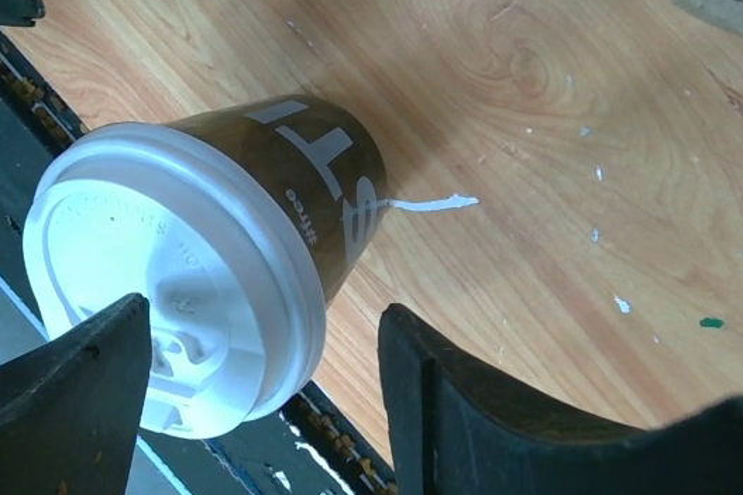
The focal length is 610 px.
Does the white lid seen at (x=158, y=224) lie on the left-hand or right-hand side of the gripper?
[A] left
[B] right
[A] left
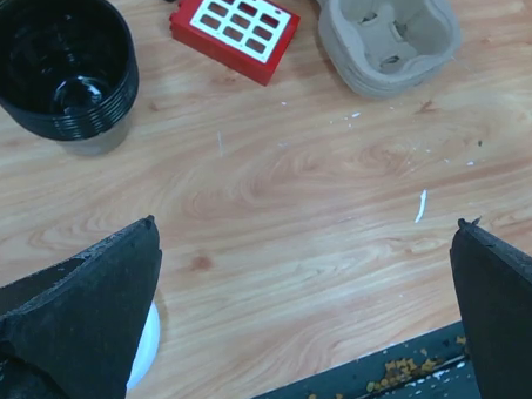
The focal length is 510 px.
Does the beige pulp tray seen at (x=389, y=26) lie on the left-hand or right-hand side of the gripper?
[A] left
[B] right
[B] right
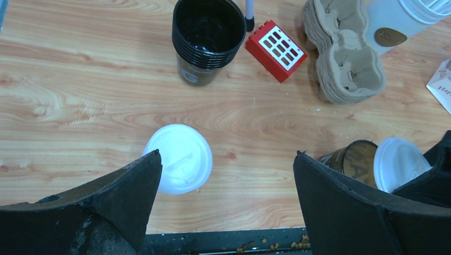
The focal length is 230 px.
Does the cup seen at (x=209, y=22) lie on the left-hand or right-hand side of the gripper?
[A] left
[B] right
[A] left
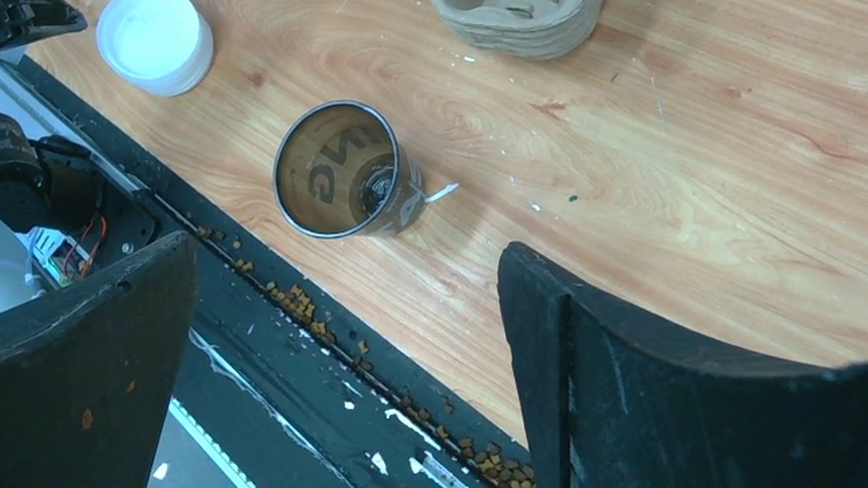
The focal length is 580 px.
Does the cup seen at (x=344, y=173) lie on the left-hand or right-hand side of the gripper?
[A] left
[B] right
[A] left
